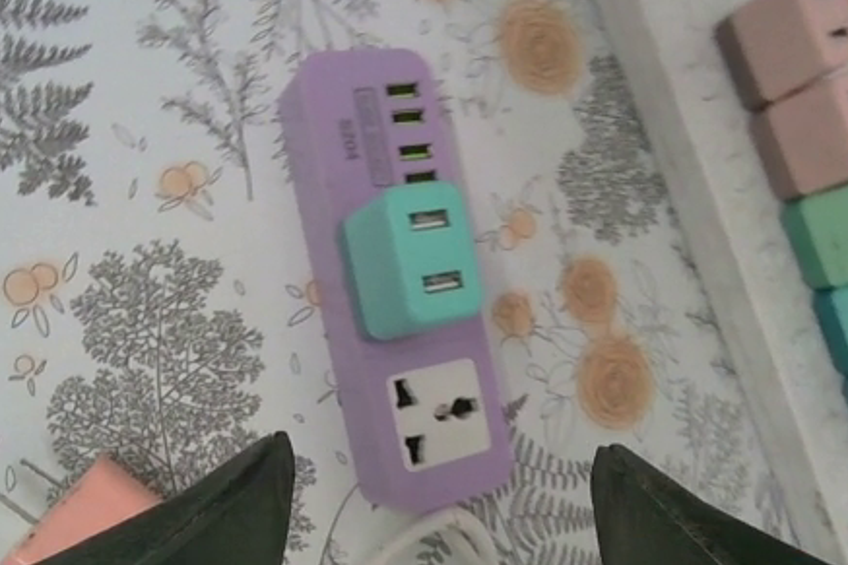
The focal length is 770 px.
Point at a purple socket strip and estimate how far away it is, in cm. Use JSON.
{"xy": [443, 424], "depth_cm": 26.5}
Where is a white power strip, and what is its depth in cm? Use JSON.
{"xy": [651, 4], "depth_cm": 31.5}
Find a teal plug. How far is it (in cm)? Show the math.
Pixel: (418, 259)
Opposite edges: (392, 186), (428, 331)
Size in pixels = √((428 − 392)² + (331 − 186)²) = 149 px
Real size ≈ 4.2 cm
Distance from the camera = focal length × real size ÷ size in pixels = 770 × 4.2 ÷ 149 = 21.7 cm
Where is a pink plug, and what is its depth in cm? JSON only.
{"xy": [80, 509], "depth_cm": 21.9}
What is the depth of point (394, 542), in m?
0.257
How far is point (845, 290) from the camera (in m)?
0.328
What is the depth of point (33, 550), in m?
0.213
